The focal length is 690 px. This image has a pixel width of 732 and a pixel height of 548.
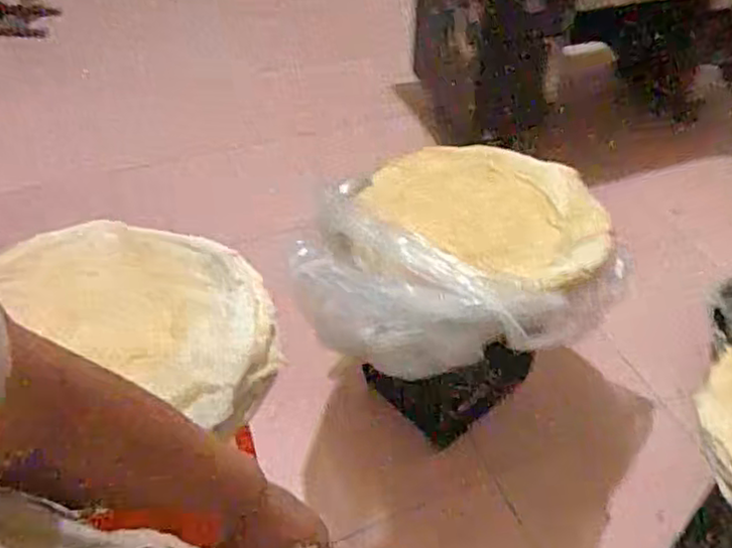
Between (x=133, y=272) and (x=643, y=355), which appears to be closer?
(x=133, y=272)

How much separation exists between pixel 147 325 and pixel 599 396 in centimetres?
103.0

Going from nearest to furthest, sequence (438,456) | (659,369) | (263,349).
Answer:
(263,349)
(438,456)
(659,369)

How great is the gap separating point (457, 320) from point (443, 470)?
620mm

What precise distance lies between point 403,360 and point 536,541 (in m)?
0.621

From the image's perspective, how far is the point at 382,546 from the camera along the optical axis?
1644 mm

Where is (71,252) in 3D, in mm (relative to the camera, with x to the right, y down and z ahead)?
(-453, -35, 1150)

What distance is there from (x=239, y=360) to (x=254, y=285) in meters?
0.150

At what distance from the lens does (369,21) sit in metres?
1.342

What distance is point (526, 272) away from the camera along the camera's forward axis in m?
1.299

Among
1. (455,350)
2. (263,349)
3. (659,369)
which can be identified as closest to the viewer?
(263,349)

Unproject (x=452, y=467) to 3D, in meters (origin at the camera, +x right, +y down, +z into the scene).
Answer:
(0.213, 0.471, 1.671)

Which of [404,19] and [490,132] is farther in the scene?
[490,132]

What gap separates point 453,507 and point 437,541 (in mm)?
85

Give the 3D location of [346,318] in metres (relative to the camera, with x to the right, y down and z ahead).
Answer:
(-0.031, 0.080, 1.253)

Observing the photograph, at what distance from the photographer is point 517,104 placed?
5.576ft

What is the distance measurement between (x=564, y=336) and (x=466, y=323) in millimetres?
185

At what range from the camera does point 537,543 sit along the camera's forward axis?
5.084ft

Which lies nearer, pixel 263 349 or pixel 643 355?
pixel 263 349

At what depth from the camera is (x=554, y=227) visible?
1452 millimetres

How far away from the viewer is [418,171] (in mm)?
1565

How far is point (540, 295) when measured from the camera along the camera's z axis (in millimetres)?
1265

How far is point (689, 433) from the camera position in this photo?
1526 millimetres
